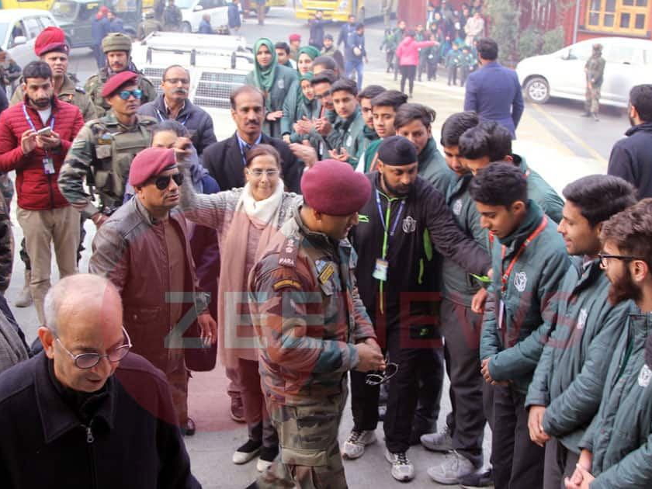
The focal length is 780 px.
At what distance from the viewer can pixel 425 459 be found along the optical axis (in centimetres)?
499

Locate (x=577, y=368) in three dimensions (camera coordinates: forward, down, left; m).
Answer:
(3.38, 0.54, -1.10)

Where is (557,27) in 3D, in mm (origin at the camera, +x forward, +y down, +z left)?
(24260, -6811, -7274)

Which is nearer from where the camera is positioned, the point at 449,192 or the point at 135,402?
the point at 135,402

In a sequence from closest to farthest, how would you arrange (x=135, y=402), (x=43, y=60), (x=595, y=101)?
(x=135, y=402), (x=43, y=60), (x=595, y=101)

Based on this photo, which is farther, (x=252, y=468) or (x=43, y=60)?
(x=43, y=60)

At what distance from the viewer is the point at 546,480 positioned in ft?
11.9

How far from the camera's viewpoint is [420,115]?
499cm

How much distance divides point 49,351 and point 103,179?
3.29 meters

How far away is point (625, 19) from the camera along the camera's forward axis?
78.0 feet

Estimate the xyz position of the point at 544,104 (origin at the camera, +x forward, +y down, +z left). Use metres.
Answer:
(19.76, -3.58, -5.59)

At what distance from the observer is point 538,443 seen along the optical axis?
361cm

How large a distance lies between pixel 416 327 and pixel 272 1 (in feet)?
107

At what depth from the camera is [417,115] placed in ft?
16.3

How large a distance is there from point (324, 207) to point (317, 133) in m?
3.79

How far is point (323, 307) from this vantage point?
3.49m

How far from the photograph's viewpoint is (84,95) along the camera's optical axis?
7.29 metres

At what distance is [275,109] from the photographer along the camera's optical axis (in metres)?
8.39

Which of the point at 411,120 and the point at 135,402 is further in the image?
the point at 411,120

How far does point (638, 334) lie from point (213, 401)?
11.5ft

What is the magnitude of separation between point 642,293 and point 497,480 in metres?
1.69

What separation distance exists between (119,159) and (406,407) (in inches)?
105

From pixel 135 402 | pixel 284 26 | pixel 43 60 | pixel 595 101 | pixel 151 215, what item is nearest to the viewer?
pixel 135 402
